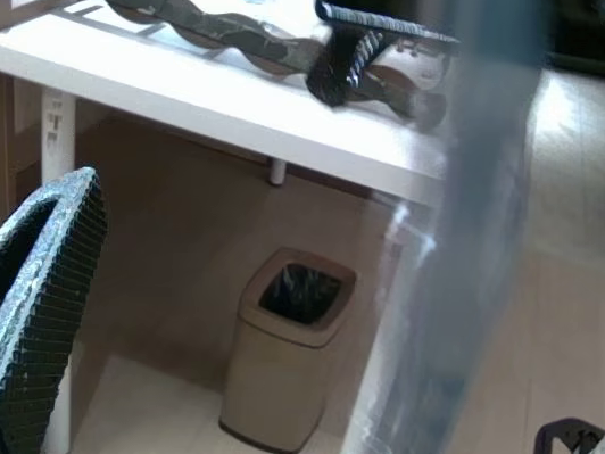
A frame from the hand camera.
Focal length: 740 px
<question>width of the beige bin in centimeters? No need to be exact. Number only.</question>
<answer>17</answer>
<question>Say which is nearer to the lens: the beige bin or the white table.</question>
<answer>white table</answer>
<question>Along its longest axis, how long is the beige bin in centimeters? No need to be exact. Number only.</question>
<answer>36</answer>
